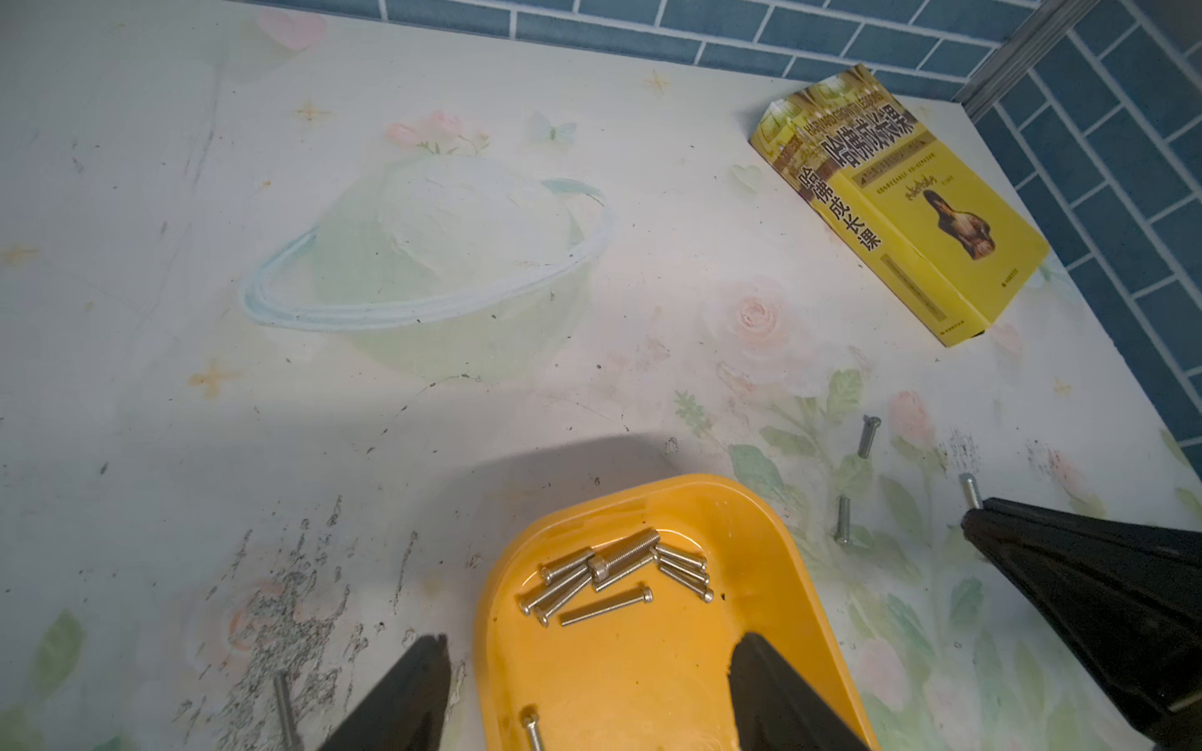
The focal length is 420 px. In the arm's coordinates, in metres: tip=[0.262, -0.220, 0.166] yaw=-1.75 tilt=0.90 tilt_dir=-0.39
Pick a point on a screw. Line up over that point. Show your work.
Screw: at (640, 596)
Going straight down, the gripper lands at: (519, 614)
Offset right in the picture ≈ 0.071 m
Offset up in the picture ≈ 0.008 m
Picture right, in the arm's axes = (cos(yaw), sin(yaw)) = (cos(-1.75), sin(-1.75)) = (-0.178, -0.984)
Picture up, in the arm's axes = (-sin(yaw), cos(yaw)) = (0.984, -0.178)
Move = offset right · picture right + offset up · picture up = 0.071 · (-0.178, -0.984) + 0.008 · (0.984, -0.178) = (-0.005, -0.071) m
Goal = tip + move = (0.262, -0.220) + (-0.005, -0.071) = (0.257, -0.291) m
Distance to move = √((-0.005)² + (-0.071)²) = 0.071 m
Already lined up (within 0.02 m)? 0.071 ≥ 0.02, so no
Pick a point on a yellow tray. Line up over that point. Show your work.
Yellow tray: at (623, 676)
Going straight down, the gripper lands at: (519, 614)
Offset right in the picture ≈ 0.060 m
Offset up in the picture ≈ -0.031 m
Picture right, in the arm's axes = (cos(yaw), sin(yaw)) = (cos(-1.75), sin(-1.75)) = (-0.178, -0.984)
Picture up, in the arm's axes = (-sin(yaw), cos(yaw)) = (0.984, -0.178)
Move = offset right · picture right + offset up · picture up = 0.060 · (-0.178, -0.984) + (-0.031) · (0.984, -0.178) = (-0.041, -0.054) m
Goal = tip + move = (0.262, -0.220) + (-0.041, -0.054) = (0.221, -0.274) m
Distance to move = √((-0.041)² + (-0.054)²) = 0.068 m
Already lined up (within 0.02 m)? 0.068 ≥ 0.02, so no
